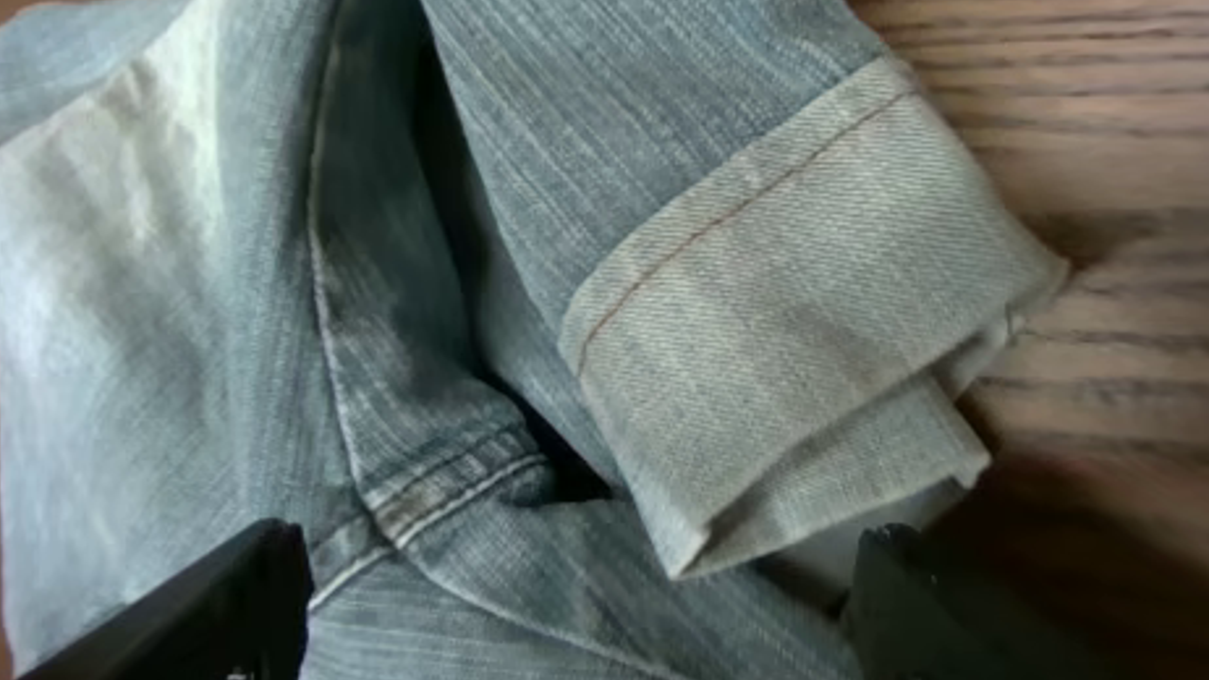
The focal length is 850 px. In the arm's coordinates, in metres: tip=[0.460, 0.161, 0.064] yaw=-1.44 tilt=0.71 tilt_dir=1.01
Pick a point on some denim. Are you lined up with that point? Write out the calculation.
Denim: pixel (485, 77)
Going straight down, the gripper lands at: (695, 505)
Gap right in the image ≈ -0.039 m
Gap up in the image ≈ 0.065 m
Image right, in the arm's axes = (cos(yaw), sin(yaw)) = (cos(-1.44), sin(-1.44)) = (0.130, -0.991)
Image up, in the arm's axes = (-sin(yaw), cos(yaw)) = (0.991, 0.130)
Move = gap right · image right + gap up · image up = -0.039 · (0.130, -0.991) + 0.065 · (0.991, 0.130) = (0.059, 0.047) m
Target = tip + move = (0.460, 0.161) + (0.059, 0.047) = (0.519, 0.208) m
Distance to move = √(0.059² + 0.047²) = 0.075 m
Lined up (within 0.02 m)? 0.075 ≥ 0.02, so no
